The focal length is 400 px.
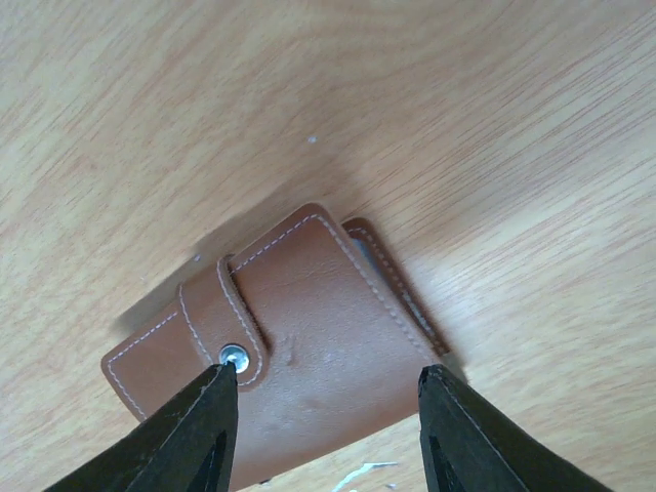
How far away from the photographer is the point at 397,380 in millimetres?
126

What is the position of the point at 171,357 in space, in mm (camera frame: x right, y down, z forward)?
(-52, 39, 136)

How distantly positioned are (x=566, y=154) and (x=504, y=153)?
1.7 centimetres

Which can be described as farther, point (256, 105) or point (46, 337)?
point (46, 337)

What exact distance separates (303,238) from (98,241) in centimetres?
8.0

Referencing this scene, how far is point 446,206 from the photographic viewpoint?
0.122 m

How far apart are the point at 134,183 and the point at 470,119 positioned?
0.353 feet

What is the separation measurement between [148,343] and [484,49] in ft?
0.451

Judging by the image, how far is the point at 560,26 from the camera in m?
0.103

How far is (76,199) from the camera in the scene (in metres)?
0.139

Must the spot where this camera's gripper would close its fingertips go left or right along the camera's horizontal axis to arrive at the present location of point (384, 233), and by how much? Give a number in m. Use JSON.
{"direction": "right", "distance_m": 0.018}

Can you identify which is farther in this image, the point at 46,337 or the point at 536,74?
the point at 46,337

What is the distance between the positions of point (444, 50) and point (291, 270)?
74mm

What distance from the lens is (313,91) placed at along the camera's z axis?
116mm

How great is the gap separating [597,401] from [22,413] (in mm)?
235

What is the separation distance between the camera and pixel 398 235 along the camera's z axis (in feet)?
0.418

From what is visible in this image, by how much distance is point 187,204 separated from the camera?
0.134m

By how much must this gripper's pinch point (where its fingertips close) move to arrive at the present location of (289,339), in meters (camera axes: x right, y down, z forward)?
(-0.012, -0.004, 0.030)

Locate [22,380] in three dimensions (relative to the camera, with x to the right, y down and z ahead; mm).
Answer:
(-131, 60, 172)

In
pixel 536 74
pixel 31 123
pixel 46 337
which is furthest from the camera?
pixel 46 337

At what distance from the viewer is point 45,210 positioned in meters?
0.142

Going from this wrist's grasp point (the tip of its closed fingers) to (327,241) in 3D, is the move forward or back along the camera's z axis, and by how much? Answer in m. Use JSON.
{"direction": "forward", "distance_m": 0.020}

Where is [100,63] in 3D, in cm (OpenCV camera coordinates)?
(-6.8, -5.5, 12.2)

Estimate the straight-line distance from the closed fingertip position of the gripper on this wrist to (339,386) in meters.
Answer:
0.036

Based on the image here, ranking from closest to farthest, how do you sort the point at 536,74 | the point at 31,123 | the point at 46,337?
the point at 536,74, the point at 31,123, the point at 46,337

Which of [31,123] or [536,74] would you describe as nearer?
[536,74]

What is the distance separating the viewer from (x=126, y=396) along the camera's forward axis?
0.479 feet
